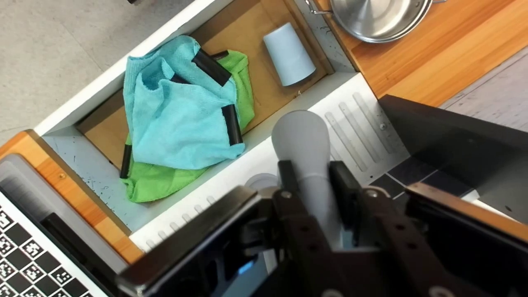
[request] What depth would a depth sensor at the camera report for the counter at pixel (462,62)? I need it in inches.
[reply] 12.4 inches
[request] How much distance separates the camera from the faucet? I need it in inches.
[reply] 7.0 inches
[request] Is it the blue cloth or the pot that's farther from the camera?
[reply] the blue cloth
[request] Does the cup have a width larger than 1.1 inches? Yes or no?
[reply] yes
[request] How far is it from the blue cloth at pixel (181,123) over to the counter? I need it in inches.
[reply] 12.5 inches
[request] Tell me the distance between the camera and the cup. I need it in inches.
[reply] 14.3 inches
